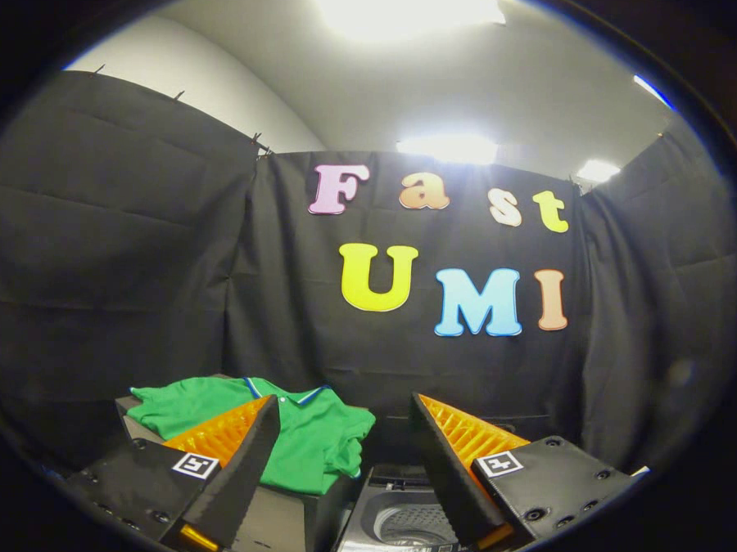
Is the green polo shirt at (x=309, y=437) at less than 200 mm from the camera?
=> No
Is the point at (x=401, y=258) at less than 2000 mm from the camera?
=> Yes
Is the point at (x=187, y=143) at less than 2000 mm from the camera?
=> Yes
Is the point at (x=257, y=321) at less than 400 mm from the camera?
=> No
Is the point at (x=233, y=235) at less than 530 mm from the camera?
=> No
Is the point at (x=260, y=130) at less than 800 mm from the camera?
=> No
